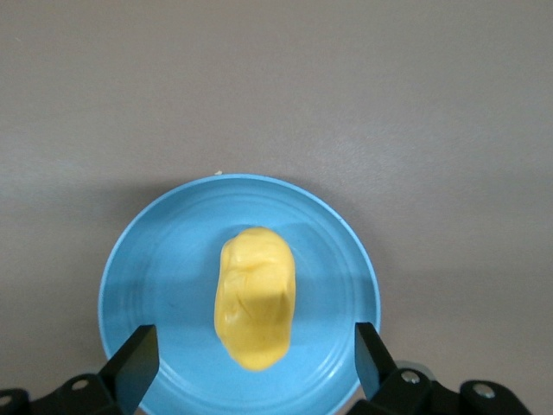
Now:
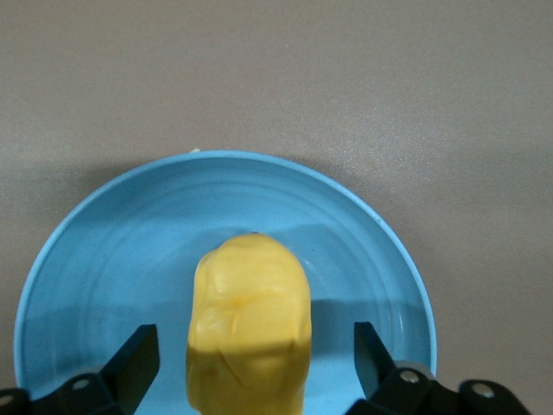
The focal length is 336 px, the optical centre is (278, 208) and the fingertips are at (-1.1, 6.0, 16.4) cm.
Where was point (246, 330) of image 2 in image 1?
[254, 284]
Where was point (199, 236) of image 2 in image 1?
[221, 230]
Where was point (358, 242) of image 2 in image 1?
[328, 235]
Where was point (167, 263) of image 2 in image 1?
[198, 249]
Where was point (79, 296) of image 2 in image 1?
[138, 273]
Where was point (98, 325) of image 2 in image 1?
[149, 293]
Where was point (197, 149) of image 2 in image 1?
[220, 171]
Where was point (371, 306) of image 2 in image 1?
[339, 279]
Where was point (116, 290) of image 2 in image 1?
[162, 268]
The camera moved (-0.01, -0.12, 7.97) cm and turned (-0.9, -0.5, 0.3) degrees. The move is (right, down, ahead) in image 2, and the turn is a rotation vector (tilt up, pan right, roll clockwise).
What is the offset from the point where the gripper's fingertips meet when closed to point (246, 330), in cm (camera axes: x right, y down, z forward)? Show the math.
In image 1: (254, 284)
Lens distortion: small
With the camera's turn undone = (254, 284) rotated by (0.9, 0.5, -0.3) degrees = (257, 279)
Parallax in y = 279 - 330 = -51 px
Pixels from centre = 279 - 208 = 71 px
Depth = (focal length * move down - pixels from centre * move ahead) / parallax = (336 * (-0.12) - 71 * 7.97) / (-51) = (-40.32 - 565.87) / (-51) = -606.19 / (-51) = 11.9 cm
Right of the camera = (x - centre x) * depth / focal length = (246 - 278) * 11.9 / 336 = -1.1 cm
Down from the camera = (y - centre y) * depth / focal length = (330 - 208) * 11.9 / 336 = 4.3 cm
From the fingertips = (right, down, depth) - fingertips = (-1.1, 4.3, 11.9) - (-1.1, 6.0, 16.4) = (0.0, -1.7, -4.5) cm
Between the fingers? no
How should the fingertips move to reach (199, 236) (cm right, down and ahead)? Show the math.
In image 1: (221, 230)
Lens distortion: small
With the camera's turn undone = (221, 230) rotated by (0.9, 0.5, -0.3) degrees = (224, 225)
Parallax in x = 224 - 199 = 25 px
Pixels from centre = 224 - 278 = -54 px
Depth = (focal length * move right - pixels from centre * move ahead) / parallax = (336 * (-0.01) - (-54) * 7.97) / 25 = (-3.36 - (-430.38)) / 25 = 427.02 / 25 = 17.1 cm
Right of the camera = (x - centre x) * depth / focal length = (199 - 278) * 17.1 / 336 = -4.0 cm
Down from the camera = (y - centre y) * depth / focal length = (236 - 208) * 17.1 / 336 = 1.4 cm
From the fingertips = (right, down, depth) - fingertips = (-4.0, 1.4, 17.1) - (-1.1, 6.0, 16.4) = (-2.9, -4.6, 0.7) cm
Between the fingers? no
